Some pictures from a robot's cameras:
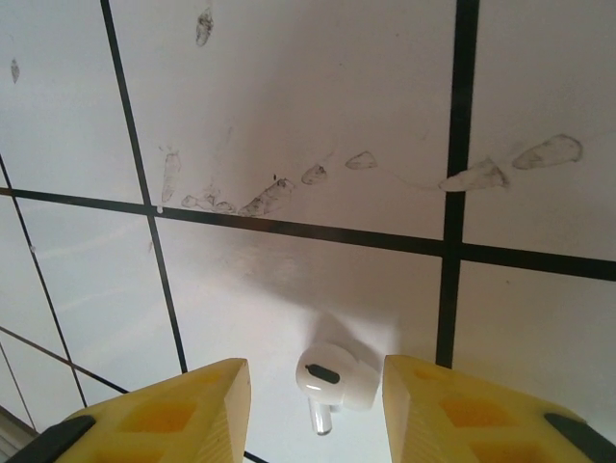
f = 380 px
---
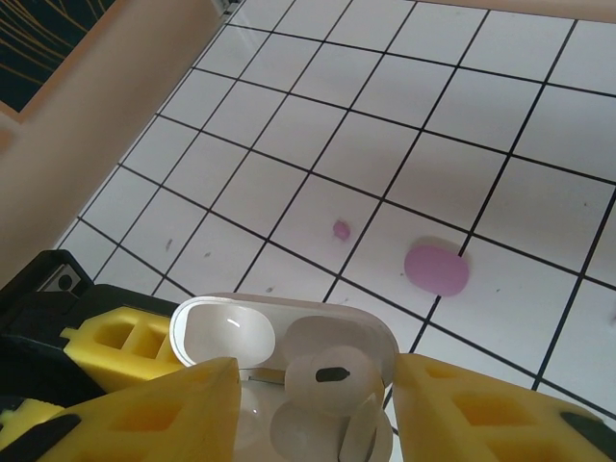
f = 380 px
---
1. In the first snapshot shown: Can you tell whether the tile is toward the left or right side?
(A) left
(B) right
A
